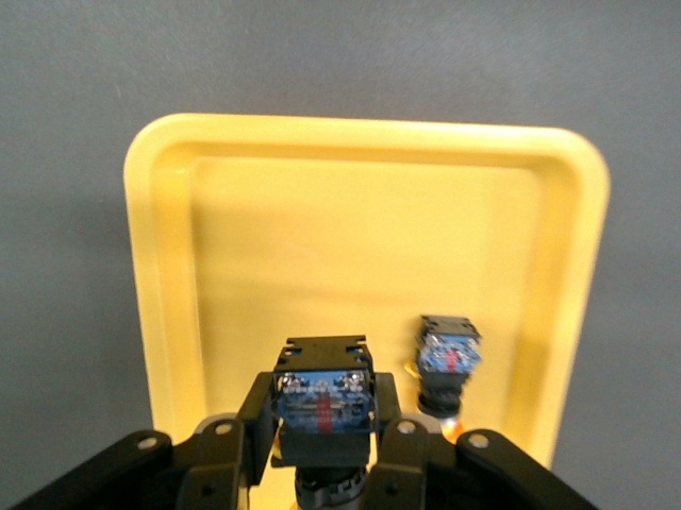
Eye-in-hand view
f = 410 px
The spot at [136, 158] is 3.4 centimeters above the work surface.
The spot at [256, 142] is 3.2 centimeters above the work surface.
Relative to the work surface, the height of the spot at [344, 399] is 13.5 centimeters.
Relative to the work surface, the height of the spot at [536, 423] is 2.7 centimeters.
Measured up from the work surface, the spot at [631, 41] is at 0.0 centimeters.
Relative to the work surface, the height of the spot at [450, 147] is 2.9 centimeters.
